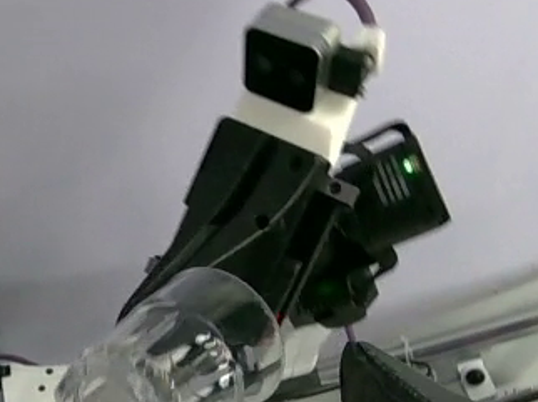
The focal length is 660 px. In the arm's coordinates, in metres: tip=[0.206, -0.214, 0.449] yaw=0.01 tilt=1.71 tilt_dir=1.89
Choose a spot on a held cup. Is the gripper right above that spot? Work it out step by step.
Held cup: pixel (172, 377)
Spot straight below the gripper: left of the picture
Offset right in the picture: about 0.049 m
Offset up in the picture: about 0.052 m
Picture right, in the arm's axes = (cos(yaw), sin(yaw)) = (cos(0.01), sin(0.01)) = (1.000, 0.010)
Picture up, in the arm's axes = (-sin(yaw), cos(yaw)) = (-0.010, 1.000)
Move = offset right * picture right + offset up * picture up = 0.049 * (1.000, 0.010) + 0.052 * (-0.010, 1.000) = (0.048, 0.052) m
Target = tip + move = (0.206, -0.214) + (0.048, 0.052) = (0.254, -0.162) m
Distance to move = sqrt(0.048^2 + 0.052^2) = 0.071 m
Lined up (within 0.02 m)? 0.071 >= 0.02, so no
